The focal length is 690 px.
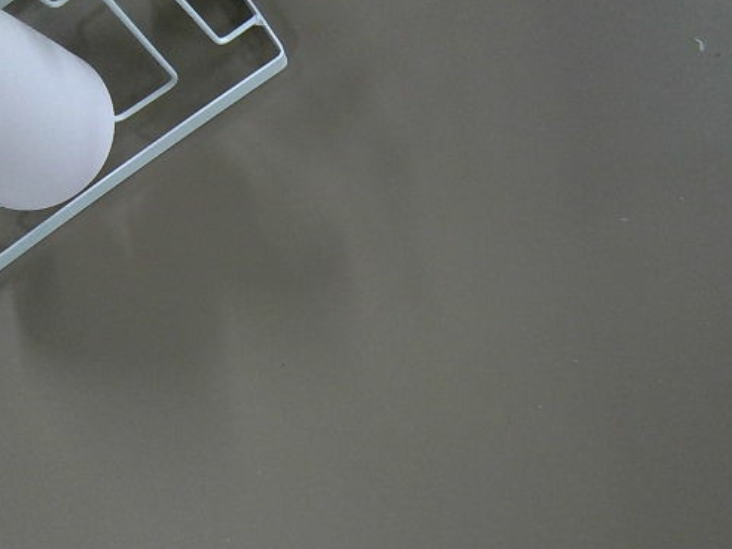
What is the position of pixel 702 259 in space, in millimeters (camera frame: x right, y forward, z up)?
(178, 370, 8)

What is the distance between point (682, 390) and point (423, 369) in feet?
0.444

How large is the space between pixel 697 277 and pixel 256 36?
27.4cm

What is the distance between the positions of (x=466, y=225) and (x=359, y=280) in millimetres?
66

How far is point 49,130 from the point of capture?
271 mm

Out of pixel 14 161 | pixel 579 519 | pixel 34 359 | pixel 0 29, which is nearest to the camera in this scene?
pixel 0 29

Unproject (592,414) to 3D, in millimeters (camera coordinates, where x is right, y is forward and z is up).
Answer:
(119, 365, -74)

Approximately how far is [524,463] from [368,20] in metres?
0.258

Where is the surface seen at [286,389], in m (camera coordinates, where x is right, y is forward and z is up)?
(-0.043, 0.375, -0.063)

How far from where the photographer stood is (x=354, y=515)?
0.365 metres

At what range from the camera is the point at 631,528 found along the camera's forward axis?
357 millimetres

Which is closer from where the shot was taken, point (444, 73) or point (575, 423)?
point (575, 423)

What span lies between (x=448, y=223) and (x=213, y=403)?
0.532 ft

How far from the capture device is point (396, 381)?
0.372 m

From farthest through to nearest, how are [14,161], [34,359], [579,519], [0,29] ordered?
[34,359], [579,519], [14,161], [0,29]

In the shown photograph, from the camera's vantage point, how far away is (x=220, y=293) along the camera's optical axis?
38.2 centimetres

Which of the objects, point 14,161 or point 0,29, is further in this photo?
point 14,161

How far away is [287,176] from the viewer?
38.7 centimetres

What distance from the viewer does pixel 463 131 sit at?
385mm

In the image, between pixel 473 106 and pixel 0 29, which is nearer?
pixel 0 29

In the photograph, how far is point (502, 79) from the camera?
387mm

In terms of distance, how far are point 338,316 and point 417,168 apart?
0.092 m

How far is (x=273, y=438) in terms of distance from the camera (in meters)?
0.372
